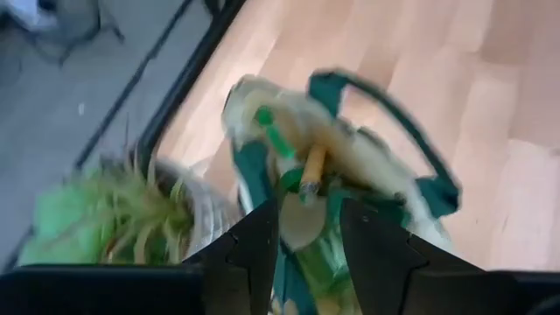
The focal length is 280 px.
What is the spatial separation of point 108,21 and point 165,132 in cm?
212.0

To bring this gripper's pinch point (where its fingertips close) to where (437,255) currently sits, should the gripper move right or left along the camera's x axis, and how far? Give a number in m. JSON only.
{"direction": "right", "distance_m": 0.025}

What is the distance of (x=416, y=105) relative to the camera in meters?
0.356

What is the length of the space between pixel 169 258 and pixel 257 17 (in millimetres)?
436

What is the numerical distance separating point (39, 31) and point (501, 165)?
8.326 feet

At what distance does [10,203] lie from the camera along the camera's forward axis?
5.284 ft

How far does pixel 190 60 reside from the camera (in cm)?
46.3

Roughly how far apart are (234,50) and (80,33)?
2.075m

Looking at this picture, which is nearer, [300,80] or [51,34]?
[300,80]

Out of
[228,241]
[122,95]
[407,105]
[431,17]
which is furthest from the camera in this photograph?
[122,95]

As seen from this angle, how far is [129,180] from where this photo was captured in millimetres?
205

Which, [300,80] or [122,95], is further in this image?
[122,95]

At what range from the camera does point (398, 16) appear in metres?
0.419

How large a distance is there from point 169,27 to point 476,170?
2107 mm

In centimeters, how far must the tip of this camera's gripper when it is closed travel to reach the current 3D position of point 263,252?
4.2

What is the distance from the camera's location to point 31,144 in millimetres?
1768

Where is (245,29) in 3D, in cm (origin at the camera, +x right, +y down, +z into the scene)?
(-6.4, -22.5, 48.4)

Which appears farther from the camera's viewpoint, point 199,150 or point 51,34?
point 51,34

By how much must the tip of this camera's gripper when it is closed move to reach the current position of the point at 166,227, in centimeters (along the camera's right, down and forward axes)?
(-8.8, 2.7, 8.1)

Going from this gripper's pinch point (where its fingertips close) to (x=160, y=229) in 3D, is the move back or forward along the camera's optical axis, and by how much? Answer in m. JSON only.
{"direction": "forward", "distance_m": 0.079}

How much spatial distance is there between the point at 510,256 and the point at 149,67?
6.540 feet

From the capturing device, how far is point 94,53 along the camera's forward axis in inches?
78.85

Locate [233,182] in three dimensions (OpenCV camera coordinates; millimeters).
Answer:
(-65, 29, 372)

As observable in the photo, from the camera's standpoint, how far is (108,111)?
1730 mm

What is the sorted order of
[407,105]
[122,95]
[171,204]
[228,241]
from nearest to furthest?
[228,241]
[171,204]
[407,105]
[122,95]

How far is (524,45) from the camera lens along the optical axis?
353mm

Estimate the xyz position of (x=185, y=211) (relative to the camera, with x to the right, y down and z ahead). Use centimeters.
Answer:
(-7.6, 4.0, 22.2)
